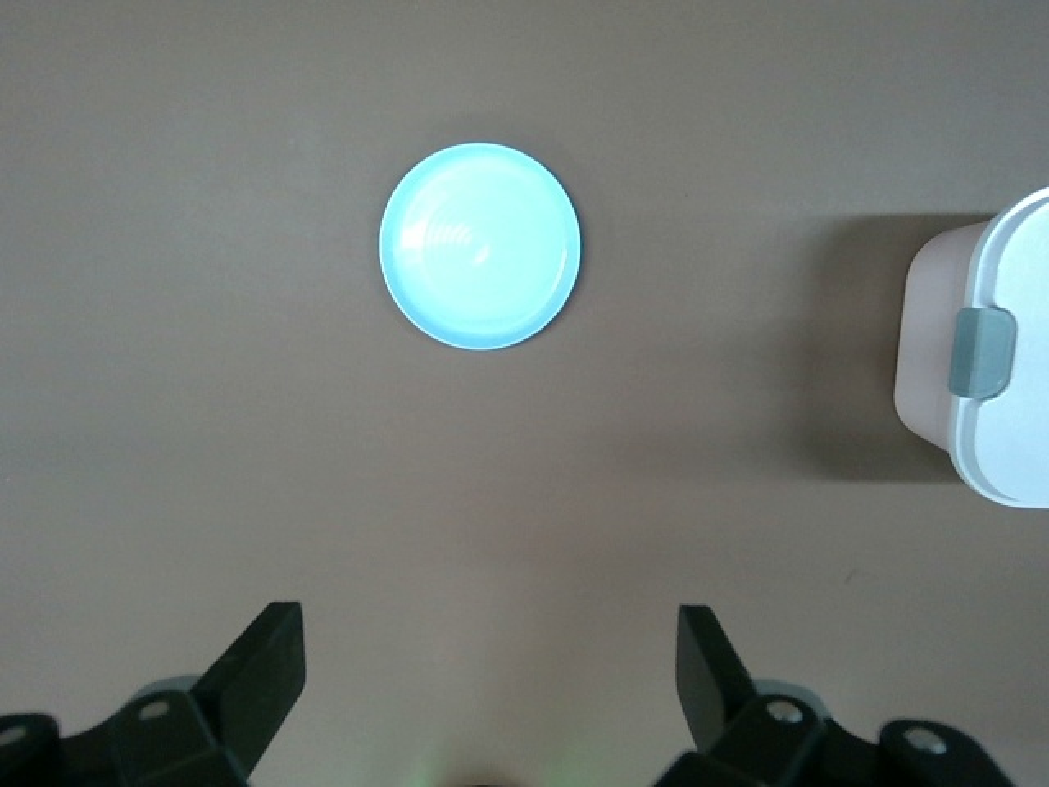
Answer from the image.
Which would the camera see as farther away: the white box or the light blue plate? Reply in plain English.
The light blue plate, it's more distant.
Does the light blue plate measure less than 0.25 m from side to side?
Yes.
